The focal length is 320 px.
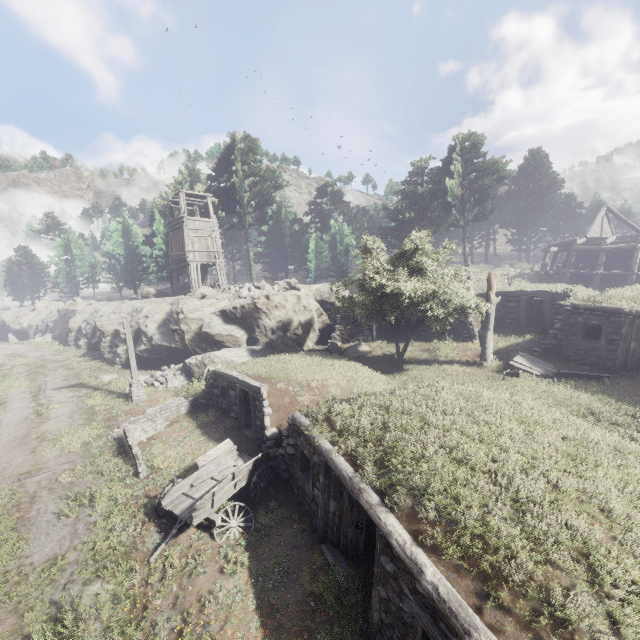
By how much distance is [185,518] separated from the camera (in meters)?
8.84

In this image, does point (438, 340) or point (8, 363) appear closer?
point (438, 340)

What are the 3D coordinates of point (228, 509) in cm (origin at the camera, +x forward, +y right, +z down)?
(961, -275, 569)

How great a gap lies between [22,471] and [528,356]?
876 inches

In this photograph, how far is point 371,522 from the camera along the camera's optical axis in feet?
30.6

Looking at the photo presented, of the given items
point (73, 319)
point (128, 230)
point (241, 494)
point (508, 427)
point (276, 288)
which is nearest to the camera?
point (508, 427)

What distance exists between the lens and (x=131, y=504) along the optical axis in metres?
10.5

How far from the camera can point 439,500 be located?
5.99 m

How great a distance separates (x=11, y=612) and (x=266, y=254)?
3944 cm

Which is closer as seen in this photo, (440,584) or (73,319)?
(440,584)

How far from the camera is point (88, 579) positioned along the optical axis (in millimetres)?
7922

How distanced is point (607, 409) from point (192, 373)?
67.4 feet

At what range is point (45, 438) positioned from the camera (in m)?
14.1

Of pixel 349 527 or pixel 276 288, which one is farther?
pixel 276 288

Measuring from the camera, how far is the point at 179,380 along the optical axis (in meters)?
20.5

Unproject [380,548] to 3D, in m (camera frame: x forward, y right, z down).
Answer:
(6.18, 1.17, 4.41)

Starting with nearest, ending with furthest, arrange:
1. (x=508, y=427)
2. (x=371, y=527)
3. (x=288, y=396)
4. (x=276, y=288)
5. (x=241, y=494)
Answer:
(x=508, y=427) → (x=371, y=527) → (x=241, y=494) → (x=288, y=396) → (x=276, y=288)

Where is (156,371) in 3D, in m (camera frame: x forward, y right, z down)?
(21.70, -11.09, 3.49)

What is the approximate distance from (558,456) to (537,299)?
73.1ft

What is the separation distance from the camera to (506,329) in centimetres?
2023

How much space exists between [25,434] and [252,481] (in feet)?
39.4

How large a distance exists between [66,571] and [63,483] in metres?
4.18

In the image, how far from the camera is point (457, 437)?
764cm
